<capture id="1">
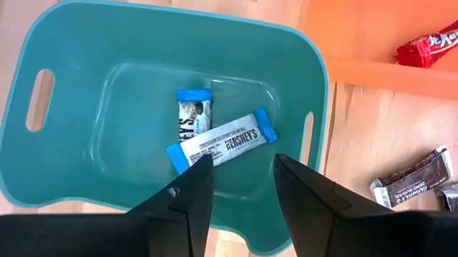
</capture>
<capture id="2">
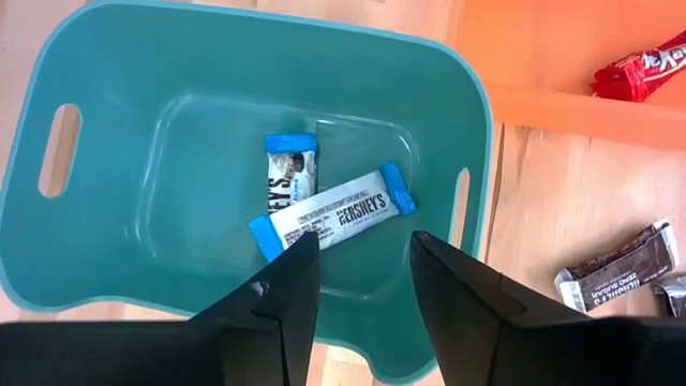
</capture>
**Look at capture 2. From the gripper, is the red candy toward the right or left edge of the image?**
right

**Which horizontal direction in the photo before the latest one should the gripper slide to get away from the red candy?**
left

